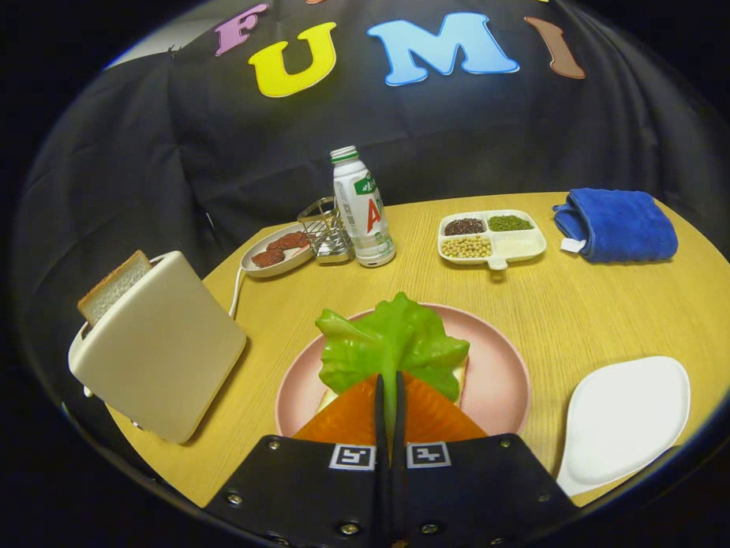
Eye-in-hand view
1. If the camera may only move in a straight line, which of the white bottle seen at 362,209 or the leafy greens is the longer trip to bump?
the white bottle
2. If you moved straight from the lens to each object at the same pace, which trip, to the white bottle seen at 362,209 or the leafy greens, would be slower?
the white bottle
